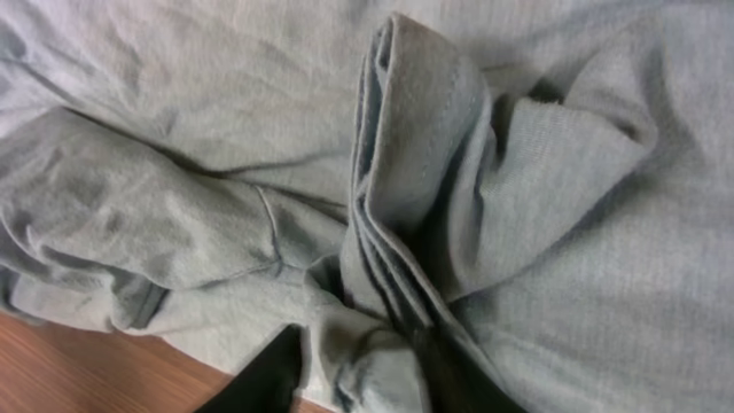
I want to know how far the surface at x=716, y=146 is from the camera.
[1] 6 cm [2] 9 cm [3] 14 cm [4] 21 cm
[2]
I want to know how far the surface at x=209, y=241 is from the camera.
[1] 6 cm [2] 13 cm [3] 3 cm
[2]
I want to know how far the surface at x=61, y=141 is from the camera.
[1] 16 cm [2] 59 cm [3] 113 cm [4] 31 cm
[1]
I want to know how far the surface at x=559, y=324 is from the camera.
[1] 17 cm [2] 11 cm
[2]
I want to know how far the surface at x=609, y=148 is from the camera.
[1] 16 cm [2] 9 cm
[2]
I want to know how far the surface at x=663, y=111 is from the camera.
[1] 6 cm [2] 14 cm [3] 9 cm
[3]
